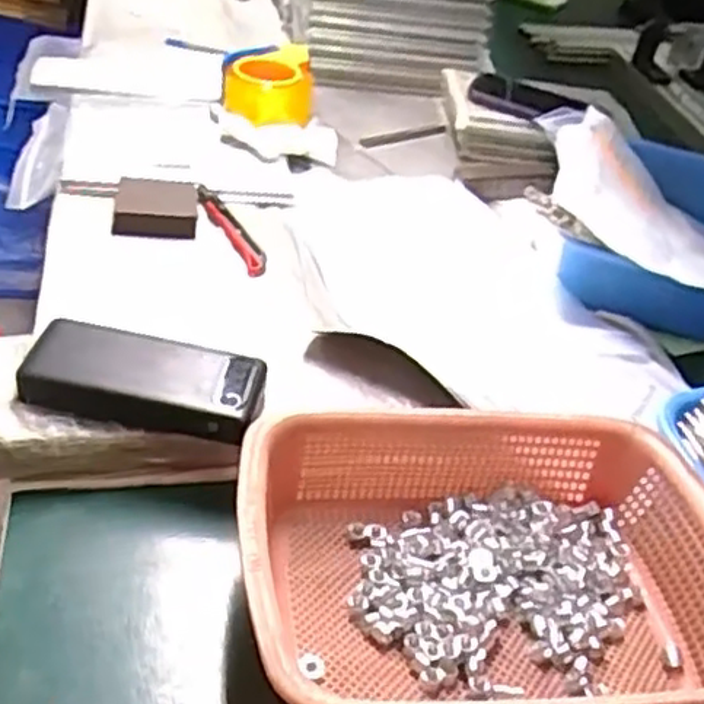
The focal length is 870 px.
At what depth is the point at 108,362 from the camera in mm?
579

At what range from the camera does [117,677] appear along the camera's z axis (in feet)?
1.489

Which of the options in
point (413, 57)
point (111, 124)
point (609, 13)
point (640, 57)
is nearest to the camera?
point (111, 124)

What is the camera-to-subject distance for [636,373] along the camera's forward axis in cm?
73.5

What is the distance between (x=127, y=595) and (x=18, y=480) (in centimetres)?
11.0

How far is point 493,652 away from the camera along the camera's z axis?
0.505 metres

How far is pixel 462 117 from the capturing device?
1045mm

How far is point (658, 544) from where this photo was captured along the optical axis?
0.570 metres

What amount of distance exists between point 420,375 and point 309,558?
178 mm

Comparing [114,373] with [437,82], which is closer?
[114,373]

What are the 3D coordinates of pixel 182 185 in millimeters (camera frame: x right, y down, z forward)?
(-166, -161, 859)

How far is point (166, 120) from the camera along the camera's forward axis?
37.25 inches

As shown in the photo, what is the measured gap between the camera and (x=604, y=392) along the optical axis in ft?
2.410

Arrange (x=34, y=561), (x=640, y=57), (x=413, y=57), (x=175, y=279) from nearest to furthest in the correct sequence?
(x=34, y=561) < (x=175, y=279) < (x=413, y=57) < (x=640, y=57)

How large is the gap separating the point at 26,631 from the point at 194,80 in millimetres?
799

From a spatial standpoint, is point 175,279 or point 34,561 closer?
point 34,561

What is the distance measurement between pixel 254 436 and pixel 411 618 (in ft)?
0.471

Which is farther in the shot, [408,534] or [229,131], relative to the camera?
[229,131]

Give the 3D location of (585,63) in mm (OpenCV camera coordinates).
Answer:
(357, -441, 1384)

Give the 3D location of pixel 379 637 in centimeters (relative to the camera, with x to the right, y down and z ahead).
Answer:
(1.6, 16.8, 50.0)

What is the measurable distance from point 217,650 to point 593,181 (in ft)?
1.871

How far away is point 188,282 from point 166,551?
0.304m

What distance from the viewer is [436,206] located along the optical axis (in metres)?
0.942
